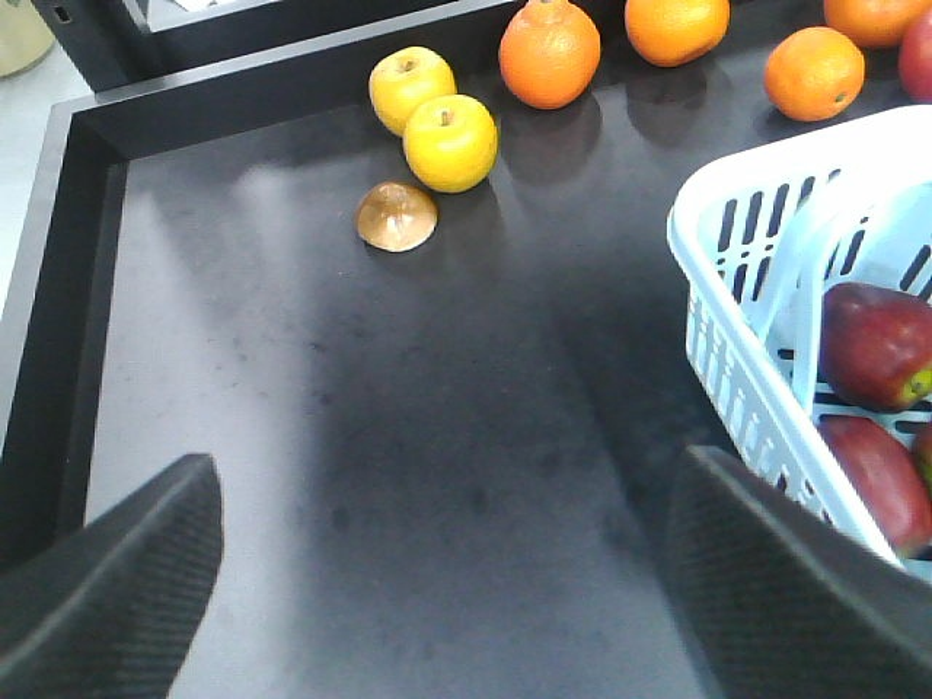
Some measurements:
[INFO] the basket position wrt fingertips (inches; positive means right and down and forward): 6.4, -0.6, 7.2
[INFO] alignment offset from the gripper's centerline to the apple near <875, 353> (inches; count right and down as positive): 10.0, 4.1
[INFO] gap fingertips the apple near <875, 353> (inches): 15.7
